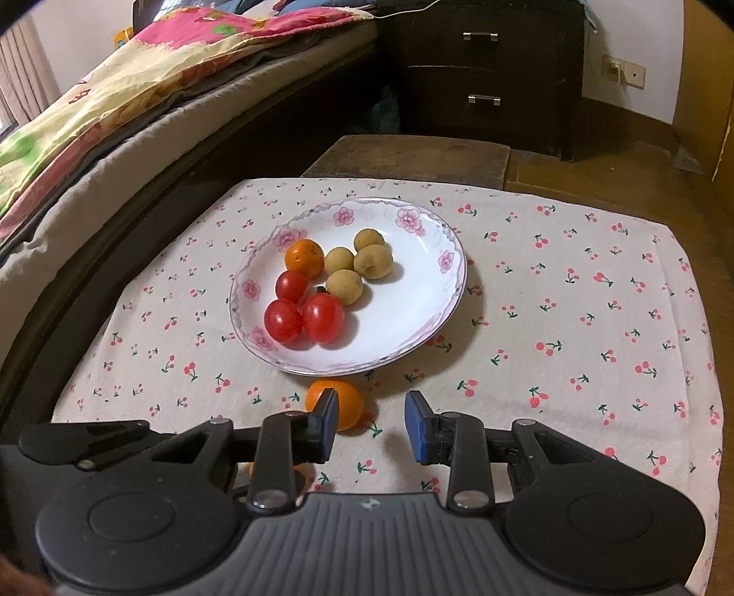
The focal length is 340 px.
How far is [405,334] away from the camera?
0.237 m

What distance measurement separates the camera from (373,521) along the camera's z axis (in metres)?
0.052

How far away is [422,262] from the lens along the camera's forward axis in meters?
0.278

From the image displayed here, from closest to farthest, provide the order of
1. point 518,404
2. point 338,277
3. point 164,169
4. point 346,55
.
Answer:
point 518,404 → point 338,277 → point 164,169 → point 346,55

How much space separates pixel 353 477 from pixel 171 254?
1.134 ft

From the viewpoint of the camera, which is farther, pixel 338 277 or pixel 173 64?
pixel 173 64

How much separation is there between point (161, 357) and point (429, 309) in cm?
24.5

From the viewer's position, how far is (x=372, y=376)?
0.770 feet

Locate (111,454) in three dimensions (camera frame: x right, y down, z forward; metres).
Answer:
(-0.130, 0.068, 0.125)

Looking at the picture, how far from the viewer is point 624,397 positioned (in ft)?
0.597

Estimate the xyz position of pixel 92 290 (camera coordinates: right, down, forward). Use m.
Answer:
(-0.324, -0.033, 0.300)

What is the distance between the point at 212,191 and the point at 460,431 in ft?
1.595

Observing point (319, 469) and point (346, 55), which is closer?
point (319, 469)

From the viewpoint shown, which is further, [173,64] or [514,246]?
[173,64]

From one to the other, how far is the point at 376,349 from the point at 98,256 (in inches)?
13.84

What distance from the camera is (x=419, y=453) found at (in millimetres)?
100

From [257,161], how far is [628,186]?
3.205ft

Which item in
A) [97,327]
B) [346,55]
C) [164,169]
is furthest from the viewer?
[346,55]

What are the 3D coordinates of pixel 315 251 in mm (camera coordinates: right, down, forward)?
(-46, -56, 280)

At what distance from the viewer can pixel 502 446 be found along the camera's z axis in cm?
8.5

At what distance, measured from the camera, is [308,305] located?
0.240 m

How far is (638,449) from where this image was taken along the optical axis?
15.8 cm

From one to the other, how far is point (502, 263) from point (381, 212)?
119 mm
